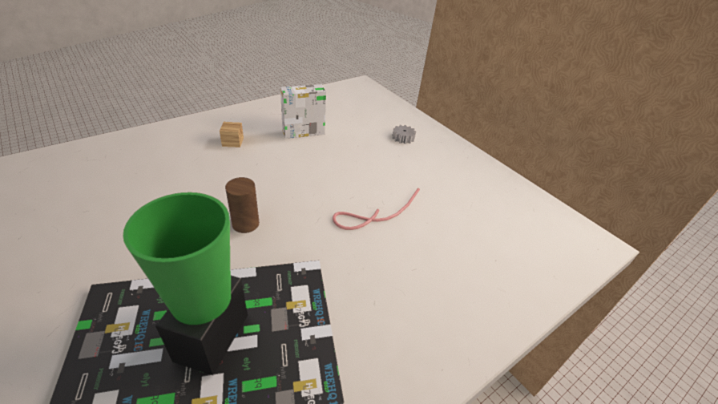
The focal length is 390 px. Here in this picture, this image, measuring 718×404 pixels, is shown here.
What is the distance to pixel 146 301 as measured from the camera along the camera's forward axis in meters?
0.414

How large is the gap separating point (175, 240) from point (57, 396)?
0.171 m

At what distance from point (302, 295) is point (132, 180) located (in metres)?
0.327

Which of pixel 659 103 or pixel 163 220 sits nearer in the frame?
pixel 163 220

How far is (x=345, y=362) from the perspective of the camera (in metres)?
0.392

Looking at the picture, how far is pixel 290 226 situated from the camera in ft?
1.731

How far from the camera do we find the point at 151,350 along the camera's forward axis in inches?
14.76

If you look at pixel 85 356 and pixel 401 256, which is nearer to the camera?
pixel 85 356

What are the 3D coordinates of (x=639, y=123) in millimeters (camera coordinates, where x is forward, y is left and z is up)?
(676, -481, 134)

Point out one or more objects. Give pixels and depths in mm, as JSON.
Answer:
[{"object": "box", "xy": [303, 111], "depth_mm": 662}, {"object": "gear", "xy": [404, 134], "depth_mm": 701}, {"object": "book", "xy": [248, 373], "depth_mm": 367}, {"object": "cup", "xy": [181, 235], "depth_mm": 330}]

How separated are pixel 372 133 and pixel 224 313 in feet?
1.504

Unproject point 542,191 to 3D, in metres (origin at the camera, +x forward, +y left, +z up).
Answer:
(0.633, -0.296, 0.016)

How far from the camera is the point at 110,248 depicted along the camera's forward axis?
475mm

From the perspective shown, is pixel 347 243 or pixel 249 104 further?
pixel 249 104

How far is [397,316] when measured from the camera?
0.437m

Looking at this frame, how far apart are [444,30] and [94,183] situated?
2.612 feet

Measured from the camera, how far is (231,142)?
0.648 meters

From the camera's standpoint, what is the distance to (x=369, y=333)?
419 mm
